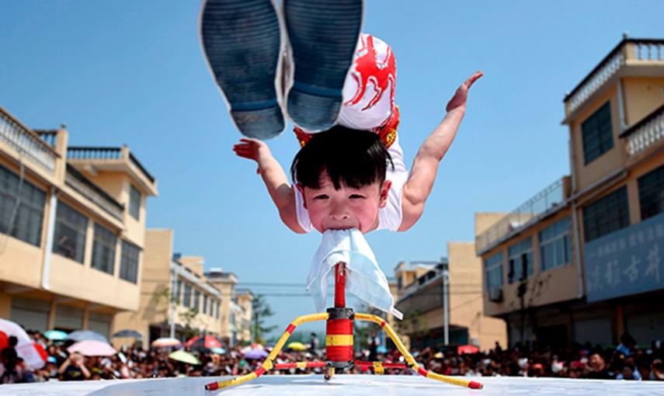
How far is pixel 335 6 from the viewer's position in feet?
8.34

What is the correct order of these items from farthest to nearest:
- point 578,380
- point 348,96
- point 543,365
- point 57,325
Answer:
point 57,325
point 543,365
point 578,380
point 348,96

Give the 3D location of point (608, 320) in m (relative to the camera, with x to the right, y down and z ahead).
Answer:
(7.63, 3.37, 16.98)

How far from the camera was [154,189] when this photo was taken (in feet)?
94.1

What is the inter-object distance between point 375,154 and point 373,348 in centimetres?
889

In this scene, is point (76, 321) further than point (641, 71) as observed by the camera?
Yes

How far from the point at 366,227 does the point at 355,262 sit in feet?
0.91

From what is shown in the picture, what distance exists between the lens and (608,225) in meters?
16.0

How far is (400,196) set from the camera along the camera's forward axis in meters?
3.57

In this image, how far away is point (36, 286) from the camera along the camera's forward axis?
1628cm

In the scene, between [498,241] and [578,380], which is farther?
[498,241]

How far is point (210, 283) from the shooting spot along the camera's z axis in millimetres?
49500

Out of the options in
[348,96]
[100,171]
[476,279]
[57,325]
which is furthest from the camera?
[476,279]

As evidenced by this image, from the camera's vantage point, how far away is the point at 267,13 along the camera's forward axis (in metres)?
2.64

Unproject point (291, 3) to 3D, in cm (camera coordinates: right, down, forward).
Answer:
(-17, -82, 258)

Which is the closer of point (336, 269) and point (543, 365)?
point (336, 269)

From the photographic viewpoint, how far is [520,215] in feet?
82.3

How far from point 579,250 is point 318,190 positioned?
1595 centimetres

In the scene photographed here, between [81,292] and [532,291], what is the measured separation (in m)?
14.9

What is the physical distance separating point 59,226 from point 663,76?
1680 centimetres

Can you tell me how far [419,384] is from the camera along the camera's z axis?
318cm

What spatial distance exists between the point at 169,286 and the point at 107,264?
9.19 meters

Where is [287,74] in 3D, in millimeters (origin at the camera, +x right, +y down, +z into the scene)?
(-204, -571, 2838)
